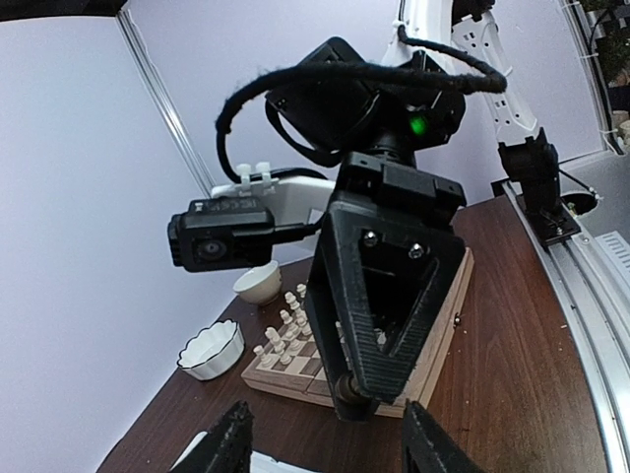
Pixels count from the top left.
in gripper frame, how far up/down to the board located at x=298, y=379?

down by 23.2 cm

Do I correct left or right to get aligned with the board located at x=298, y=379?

left

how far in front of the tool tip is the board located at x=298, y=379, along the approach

approx. 23.0 cm

